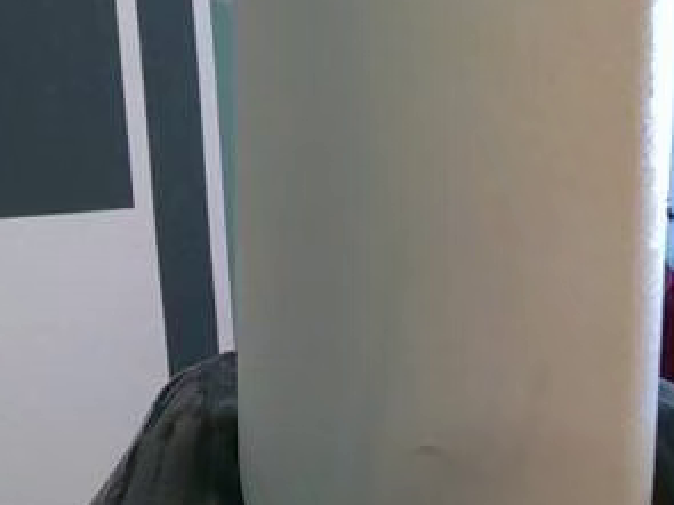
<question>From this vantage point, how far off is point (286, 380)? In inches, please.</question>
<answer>Estimated at 2.5 in.</answer>
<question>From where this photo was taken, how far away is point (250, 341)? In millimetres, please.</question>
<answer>About 66 mm from the camera.</answer>
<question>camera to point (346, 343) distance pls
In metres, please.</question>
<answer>It's 0.061 m away.</answer>
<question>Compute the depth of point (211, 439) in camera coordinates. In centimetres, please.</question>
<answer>Somewhere near 6.9 cm.</answer>
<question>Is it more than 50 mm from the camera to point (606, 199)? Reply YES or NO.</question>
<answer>YES.</answer>
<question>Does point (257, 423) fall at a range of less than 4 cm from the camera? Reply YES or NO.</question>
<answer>NO.</answer>
